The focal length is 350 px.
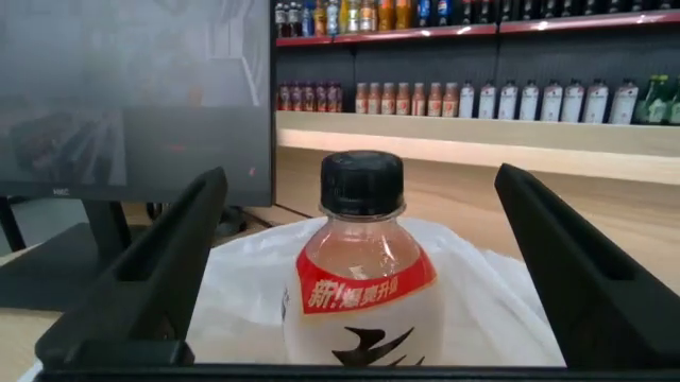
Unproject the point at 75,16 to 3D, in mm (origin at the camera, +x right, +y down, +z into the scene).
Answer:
(-279, -187, 365)

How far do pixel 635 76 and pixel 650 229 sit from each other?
1734 millimetres

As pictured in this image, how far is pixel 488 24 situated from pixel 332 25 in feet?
2.38

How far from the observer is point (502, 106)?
5.505 ft

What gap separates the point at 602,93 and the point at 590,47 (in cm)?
24.5

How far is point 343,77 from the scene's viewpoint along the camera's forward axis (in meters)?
1.96

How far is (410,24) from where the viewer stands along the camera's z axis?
1.61 metres

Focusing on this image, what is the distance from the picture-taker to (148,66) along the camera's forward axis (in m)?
0.35

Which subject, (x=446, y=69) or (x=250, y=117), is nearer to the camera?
(x=250, y=117)

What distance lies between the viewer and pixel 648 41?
1509 millimetres

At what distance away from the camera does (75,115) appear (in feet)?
1.25

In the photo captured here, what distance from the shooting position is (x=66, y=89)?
37.9 cm

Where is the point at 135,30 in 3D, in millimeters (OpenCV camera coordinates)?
(-208, -166, 352)

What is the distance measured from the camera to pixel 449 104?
69.04 inches

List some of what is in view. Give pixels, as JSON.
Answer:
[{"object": "bottle", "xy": [361, 287]}]

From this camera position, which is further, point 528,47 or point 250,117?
point 528,47

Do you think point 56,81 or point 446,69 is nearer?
point 56,81

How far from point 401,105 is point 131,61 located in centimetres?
160.5
